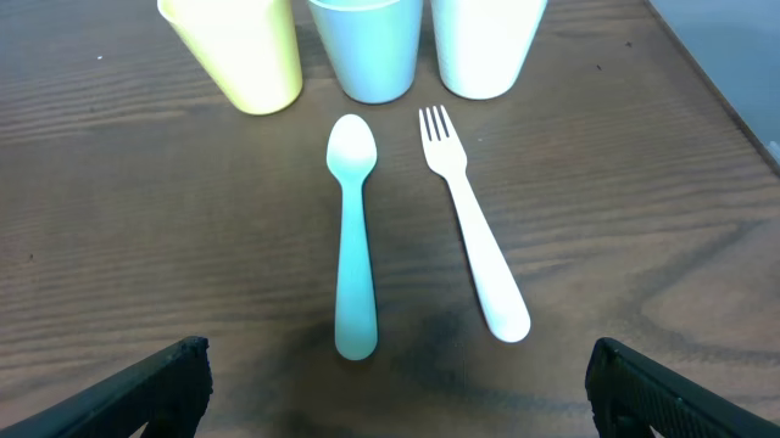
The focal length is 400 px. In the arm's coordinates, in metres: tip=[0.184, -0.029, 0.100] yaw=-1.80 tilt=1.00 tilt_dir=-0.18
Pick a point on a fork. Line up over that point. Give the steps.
Fork: pixel (505, 310)
Where the gripper would land: (405, 408)
Offset right in the image ≈ 0.051 m
Offset up in the image ≈ 0.045 m
Image right, in the arm's axes = (cos(yaw), sin(yaw)) = (cos(-1.80), sin(-1.80)) = (-0.227, -0.974)
Image up, in the arm's axes = (-sin(yaw), cos(yaw)) = (0.974, -0.227)
Move = offset right * image right + offset up * image up = 0.051 * (-0.227, -0.974) + 0.045 * (0.974, -0.227) = (0.032, -0.060) m
Target = tip + move = (0.184, -0.029) + (0.032, -0.060) = (0.216, -0.089) m
Distance to move = sqrt(0.032^2 + (-0.060)^2) = 0.068 m
Lined up before moving (within 0.02 m)? 0.068 >= 0.02, so no
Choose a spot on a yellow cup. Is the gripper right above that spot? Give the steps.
Yellow cup: pixel (237, 32)
Where the gripper would land: (405, 408)
Offset right in the image ≈ -0.094 m
Offset up in the image ≈ 0.189 m
Image right, in the arm's axes = (cos(yaw), sin(yaw)) = (cos(-1.80), sin(-1.80)) = (-0.227, -0.974)
Image up, in the arm's axes = (-sin(yaw), cos(yaw)) = (0.974, -0.227)
Move = offset right * image right + offset up * image up = -0.094 * (-0.227, -0.974) + 0.189 * (0.974, -0.227) = (0.205, 0.049) m
Target = tip + move = (0.184, -0.029) + (0.205, 0.049) = (0.389, 0.020) m
Distance to move = sqrt(0.205^2 + 0.049^2) = 0.211 m
Lined up (within 0.02 m)? 0.211 >= 0.02, so no
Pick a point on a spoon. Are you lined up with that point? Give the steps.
Spoon: pixel (350, 141)
Where the gripper would land: (405, 408)
Offset right in the image ≈ -0.037 m
Offset up in the image ≈ 0.161 m
Image right, in the arm's axes = (cos(yaw), sin(yaw)) = (cos(-1.80), sin(-1.80)) = (-0.227, -0.974)
Image up, in the arm's axes = (-sin(yaw), cos(yaw)) = (0.974, -0.227)
Move = offset right * image right + offset up * image up = -0.037 * (-0.227, -0.974) + 0.161 * (0.974, -0.227) = (0.165, -0.001) m
Target = tip + move = (0.184, -0.029) + (0.165, -0.001) = (0.349, -0.030) m
Distance to move = sqrt(0.165^2 + (-0.001)^2) = 0.165 m
Lined up (within 0.02 m)? 0.165 >= 0.02, so no
